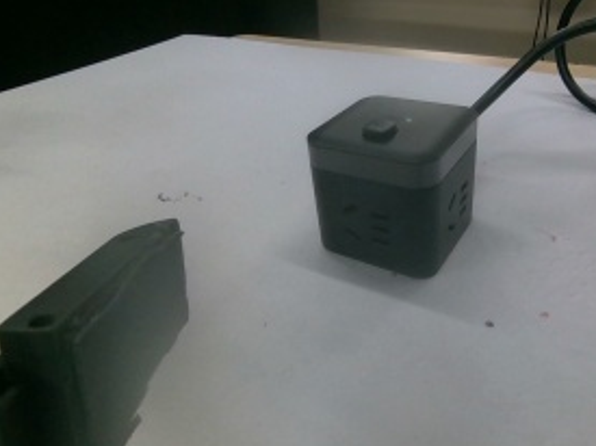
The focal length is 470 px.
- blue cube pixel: Not in view
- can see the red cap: No
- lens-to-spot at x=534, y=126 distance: 12 in
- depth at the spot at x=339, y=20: 67 in
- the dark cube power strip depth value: 7 in
